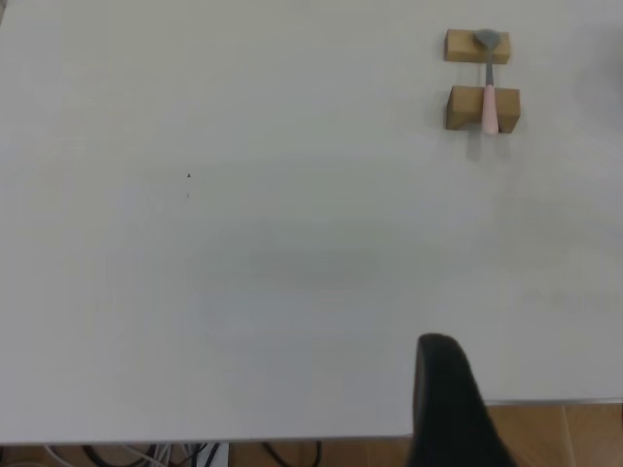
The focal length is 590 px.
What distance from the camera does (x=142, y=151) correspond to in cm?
57.1

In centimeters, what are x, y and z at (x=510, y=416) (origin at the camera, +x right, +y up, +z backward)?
(42.8, -39.3, -133.9)

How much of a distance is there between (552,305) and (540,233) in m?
0.07

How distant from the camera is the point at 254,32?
2.075 ft

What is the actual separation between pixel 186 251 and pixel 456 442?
46.2cm

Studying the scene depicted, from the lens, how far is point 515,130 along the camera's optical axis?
22.67 inches

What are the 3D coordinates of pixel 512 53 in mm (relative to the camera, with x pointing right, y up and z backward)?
(199, 193, -616)

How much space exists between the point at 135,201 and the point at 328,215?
0.581 feet

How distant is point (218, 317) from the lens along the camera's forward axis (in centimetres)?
50.1

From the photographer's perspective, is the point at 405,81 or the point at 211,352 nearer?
the point at 211,352

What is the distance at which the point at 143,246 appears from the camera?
52.9cm

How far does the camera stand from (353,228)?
53.4cm

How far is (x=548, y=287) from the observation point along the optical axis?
20.02 inches

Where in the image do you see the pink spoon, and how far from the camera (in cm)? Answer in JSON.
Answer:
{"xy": [489, 92], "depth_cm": 54.2}

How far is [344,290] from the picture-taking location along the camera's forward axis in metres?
0.51

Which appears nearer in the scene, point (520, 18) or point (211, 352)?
point (211, 352)

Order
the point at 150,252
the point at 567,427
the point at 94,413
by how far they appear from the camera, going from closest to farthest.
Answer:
the point at 94,413 → the point at 150,252 → the point at 567,427

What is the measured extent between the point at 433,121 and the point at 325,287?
20.2 centimetres
